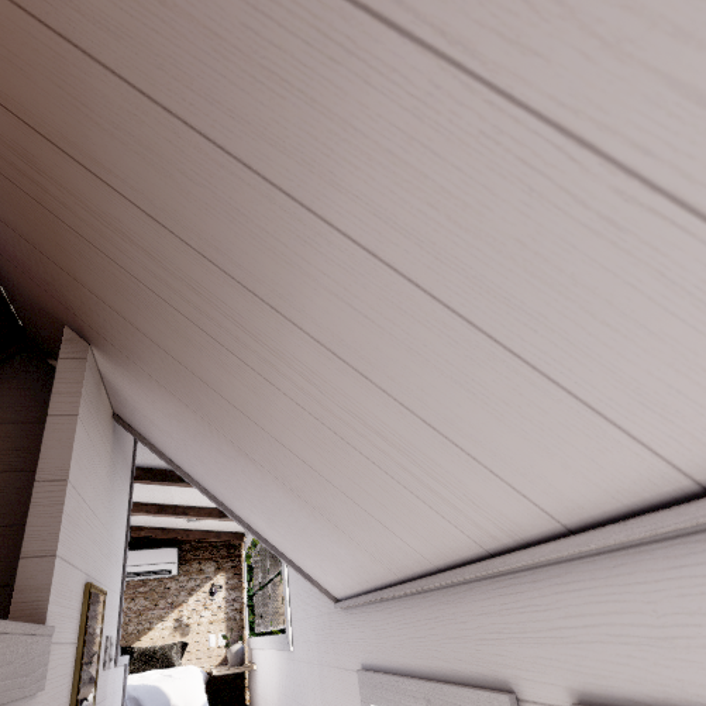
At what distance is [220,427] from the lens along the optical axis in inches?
53.4

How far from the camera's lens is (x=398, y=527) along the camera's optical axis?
1.10m

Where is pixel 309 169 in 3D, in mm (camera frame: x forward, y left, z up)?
(592, 59, 233)

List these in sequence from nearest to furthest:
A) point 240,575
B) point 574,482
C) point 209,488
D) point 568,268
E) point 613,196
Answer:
1. point 613,196
2. point 568,268
3. point 574,482
4. point 209,488
5. point 240,575

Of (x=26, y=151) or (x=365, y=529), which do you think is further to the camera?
(x=365, y=529)

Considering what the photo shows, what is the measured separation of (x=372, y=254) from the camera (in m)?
0.62

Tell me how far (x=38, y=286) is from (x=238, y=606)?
5.17 metres

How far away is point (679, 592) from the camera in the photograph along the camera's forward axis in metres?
0.61

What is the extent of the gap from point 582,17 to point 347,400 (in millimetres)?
639

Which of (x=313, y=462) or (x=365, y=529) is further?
(x=365, y=529)

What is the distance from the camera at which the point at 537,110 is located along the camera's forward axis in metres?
0.42

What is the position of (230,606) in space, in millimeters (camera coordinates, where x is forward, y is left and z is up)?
(5324, 1537, -3167)

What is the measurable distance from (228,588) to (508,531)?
221 inches

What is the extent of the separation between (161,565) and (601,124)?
608cm

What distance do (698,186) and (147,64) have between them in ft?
2.18

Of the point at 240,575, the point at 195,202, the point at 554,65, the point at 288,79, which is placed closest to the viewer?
the point at 554,65

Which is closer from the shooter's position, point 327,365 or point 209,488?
point 327,365

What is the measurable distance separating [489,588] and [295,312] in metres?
0.72

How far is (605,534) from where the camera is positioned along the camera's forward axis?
2.21 feet

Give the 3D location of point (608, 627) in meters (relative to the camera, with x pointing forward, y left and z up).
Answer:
(0.70, -0.39, -0.42)

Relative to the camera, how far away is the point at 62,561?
4.11 feet

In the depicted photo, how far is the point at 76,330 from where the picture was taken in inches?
61.1

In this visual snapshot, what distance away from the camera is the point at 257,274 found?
784 millimetres
